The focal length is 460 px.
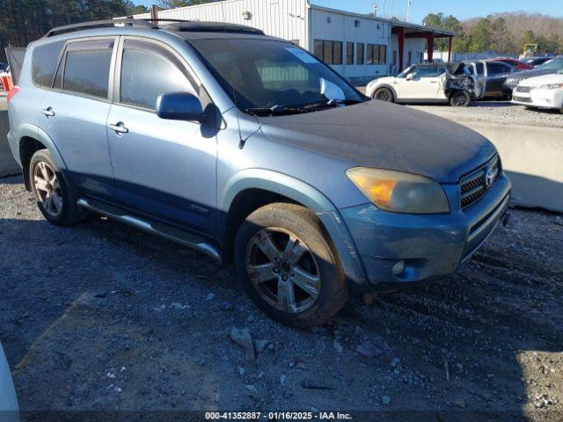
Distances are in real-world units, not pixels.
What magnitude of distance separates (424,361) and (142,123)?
259 cm

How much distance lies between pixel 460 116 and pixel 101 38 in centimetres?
1141

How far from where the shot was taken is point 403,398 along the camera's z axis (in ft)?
8.17

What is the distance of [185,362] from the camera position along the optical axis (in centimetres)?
276

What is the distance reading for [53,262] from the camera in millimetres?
4086

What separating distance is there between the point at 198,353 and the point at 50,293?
4.91 ft

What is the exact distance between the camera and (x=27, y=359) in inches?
110

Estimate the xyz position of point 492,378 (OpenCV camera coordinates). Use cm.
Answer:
(121, 96, 262)

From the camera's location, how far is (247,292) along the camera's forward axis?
126 inches

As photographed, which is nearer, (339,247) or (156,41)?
(339,247)

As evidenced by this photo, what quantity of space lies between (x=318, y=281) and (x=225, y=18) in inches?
1249

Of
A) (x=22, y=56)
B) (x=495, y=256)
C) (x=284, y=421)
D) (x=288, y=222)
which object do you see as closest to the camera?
(x=284, y=421)

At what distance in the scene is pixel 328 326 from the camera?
3.11 metres

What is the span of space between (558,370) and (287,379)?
1588mm

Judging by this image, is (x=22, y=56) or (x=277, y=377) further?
(x=22, y=56)

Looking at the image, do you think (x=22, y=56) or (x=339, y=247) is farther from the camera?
(x=22, y=56)

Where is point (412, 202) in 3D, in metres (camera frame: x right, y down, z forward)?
(0.72, -0.05, 2.50)

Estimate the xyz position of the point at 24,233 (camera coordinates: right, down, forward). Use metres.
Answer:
(-2.70, 0.24, 4.78)

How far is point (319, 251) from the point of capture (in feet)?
8.87

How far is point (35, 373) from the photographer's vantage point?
2.69 metres

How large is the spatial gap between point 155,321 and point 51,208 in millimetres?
2439

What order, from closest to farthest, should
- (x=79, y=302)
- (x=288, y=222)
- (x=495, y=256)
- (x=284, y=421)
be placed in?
(x=284, y=421)
(x=288, y=222)
(x=79, y=302)
(x=495, y=256)

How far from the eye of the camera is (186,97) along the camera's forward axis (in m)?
2.96
